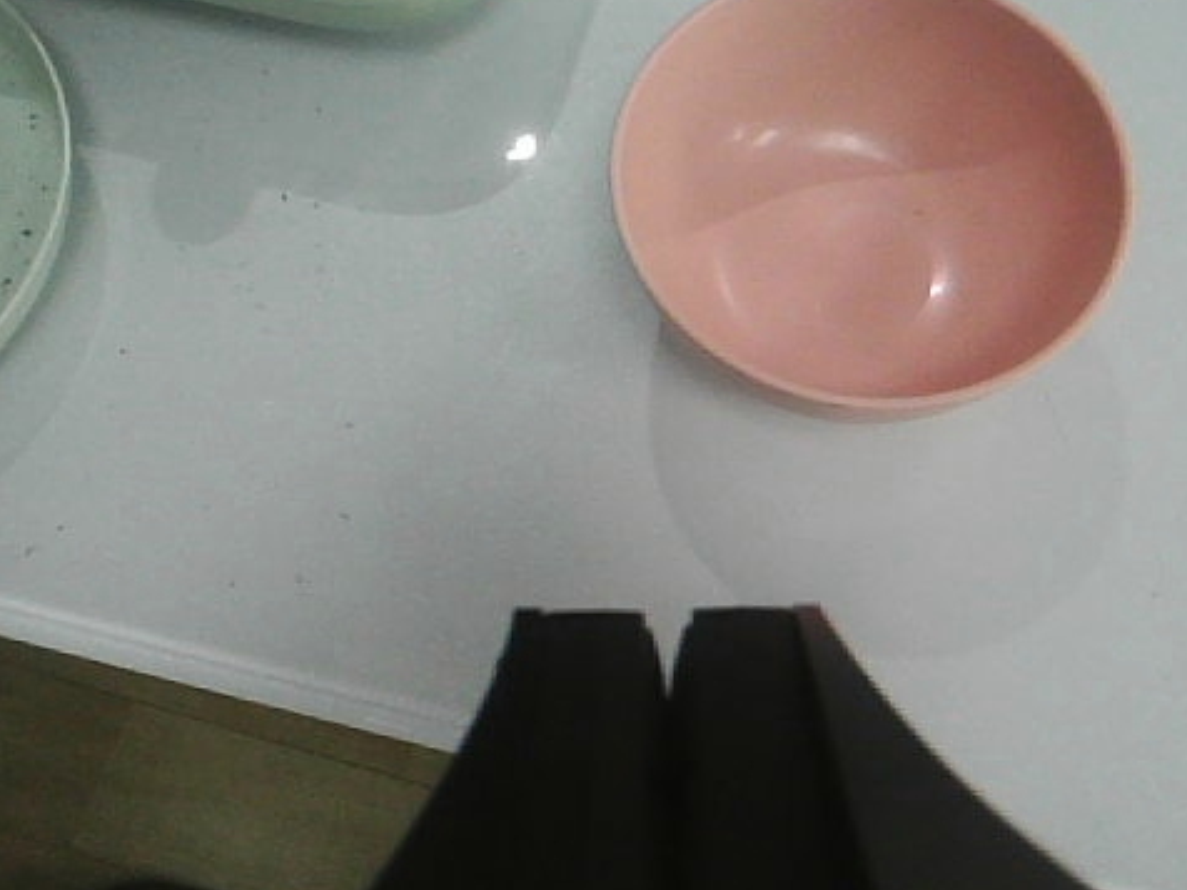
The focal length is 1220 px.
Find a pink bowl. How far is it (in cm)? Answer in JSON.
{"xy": [871, 183], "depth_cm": 37.1}
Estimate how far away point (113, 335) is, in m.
0.363
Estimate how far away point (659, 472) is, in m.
0.348
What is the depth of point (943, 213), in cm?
36.3
